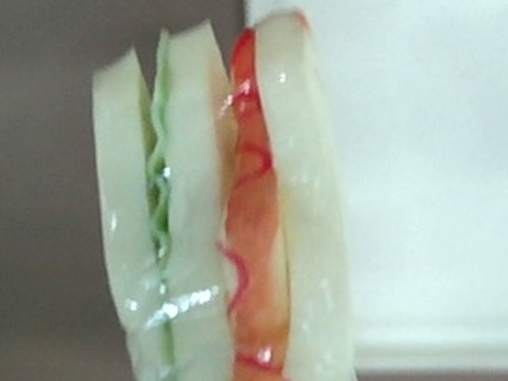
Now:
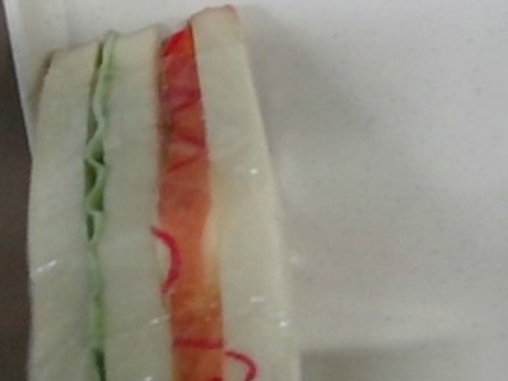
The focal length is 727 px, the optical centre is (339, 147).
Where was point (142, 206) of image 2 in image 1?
moved
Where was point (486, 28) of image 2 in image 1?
out of view
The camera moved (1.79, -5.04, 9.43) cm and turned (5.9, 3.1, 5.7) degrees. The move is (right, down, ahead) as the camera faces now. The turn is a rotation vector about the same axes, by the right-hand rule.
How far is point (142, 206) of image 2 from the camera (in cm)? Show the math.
Match in image 1: it moved, so can't triangulate
Estimated depth ~ 12.5 cm
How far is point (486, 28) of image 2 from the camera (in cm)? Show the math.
Match in image 1: out of view, so can't triangulate
Estimated depth ~ 18.3 cm
